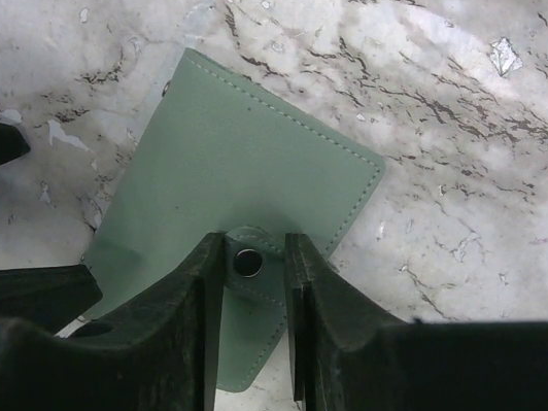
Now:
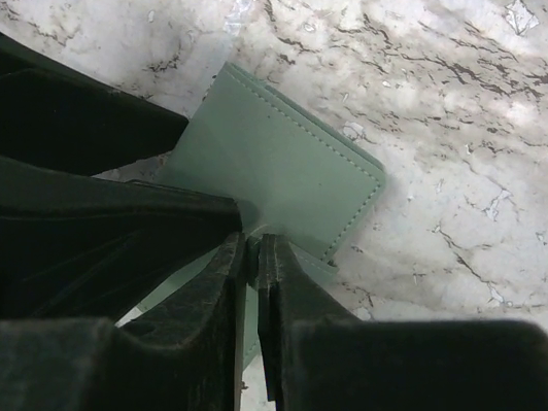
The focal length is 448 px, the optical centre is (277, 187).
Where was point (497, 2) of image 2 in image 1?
[482, 39]
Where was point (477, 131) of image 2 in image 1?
[451, 173]
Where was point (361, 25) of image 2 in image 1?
[336, 50]
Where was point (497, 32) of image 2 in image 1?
[479, 71]
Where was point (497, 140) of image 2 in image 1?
[470, 183]
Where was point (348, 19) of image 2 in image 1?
[322, 41]
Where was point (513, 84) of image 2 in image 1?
[491, 128]
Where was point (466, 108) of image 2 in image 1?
[442, 149]
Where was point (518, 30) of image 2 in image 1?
[501, 71]
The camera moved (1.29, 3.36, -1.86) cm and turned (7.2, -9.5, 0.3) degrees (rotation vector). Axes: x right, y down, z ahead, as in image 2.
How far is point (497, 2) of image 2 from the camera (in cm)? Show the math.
Same point in image 1: (482, 39)
Lens distortion: small
With the camera's turn undone = (482, 39) rotated by (-7.2, 9.5, -0.3) degrees = (570, 87)
Shift in y = 87 − 2 = 85 px
Pixels from centre = 87 − 187 = -100 px
Depth = (focal length × move down − pixels from centre × move ahead) ÷ shift = (448 × 3.36 − (-100) × (-1.86)) ÷ 85 = (1505.28 − 186) ÷ 85 = 1319.28 ÷ 85 = 15.5 cm
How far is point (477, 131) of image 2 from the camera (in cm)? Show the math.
Same point in image 1: (451, 173)
Lens distortion: small
With the camera's turn undone = (451, 173) rotated by (-7.2, 9.5, -0.3) degrees = (544, 230)
Shift in y = 230 − 131 = 99 px
Pixels from centre = 230 − 187 = 43 px
Depth = (focal length × move down − pixels from centre × move ahead) ÷ shift = (448 × 3.36 − 43 × (-1.86)) ÷ 99 = (1505.28 − (-79.98)) ÷ 99 = 1585.26 ÷ 99 = 16.0 cm
